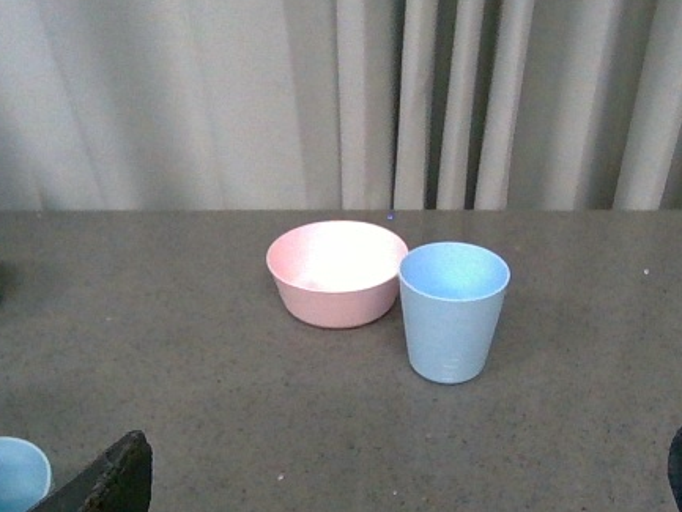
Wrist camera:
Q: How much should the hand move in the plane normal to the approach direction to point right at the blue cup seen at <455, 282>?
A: Right: 67 millimetres / down: 155 millimetres.
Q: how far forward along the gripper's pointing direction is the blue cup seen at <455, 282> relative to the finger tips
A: Approx. 348 millimetres.
